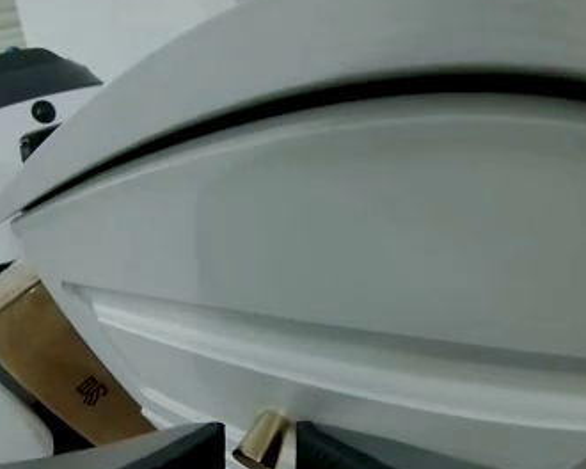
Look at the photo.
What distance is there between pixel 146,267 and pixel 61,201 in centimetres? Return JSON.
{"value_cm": 5.8}
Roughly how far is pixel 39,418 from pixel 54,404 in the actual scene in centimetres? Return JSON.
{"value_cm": 50.6}
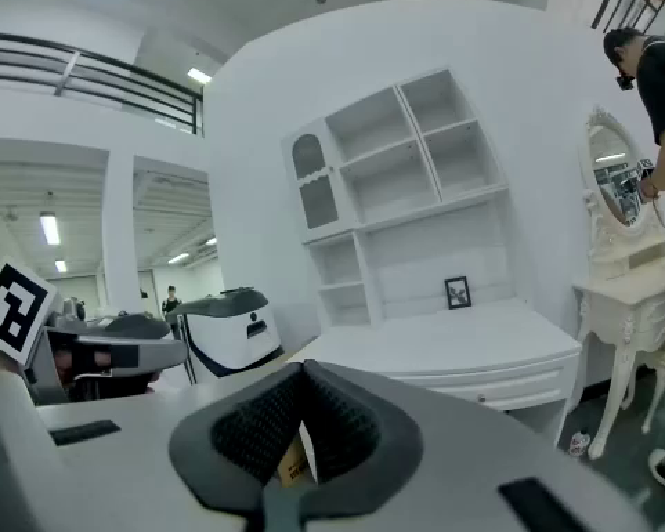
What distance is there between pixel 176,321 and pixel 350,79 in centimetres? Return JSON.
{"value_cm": 208.4}
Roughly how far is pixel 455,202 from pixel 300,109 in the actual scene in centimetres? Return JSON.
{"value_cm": 136.9}
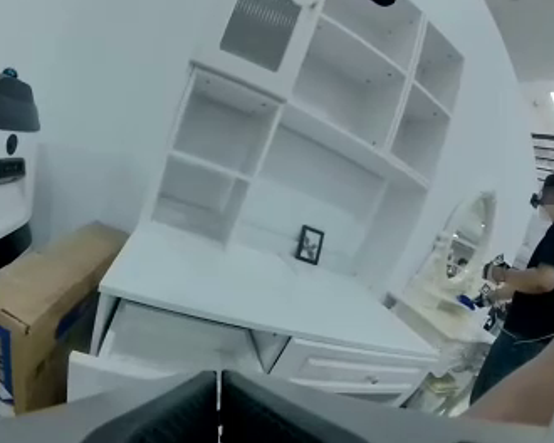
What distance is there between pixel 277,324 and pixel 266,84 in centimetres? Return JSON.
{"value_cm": 67.1}
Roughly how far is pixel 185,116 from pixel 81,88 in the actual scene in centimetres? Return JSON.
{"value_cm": 44.7}
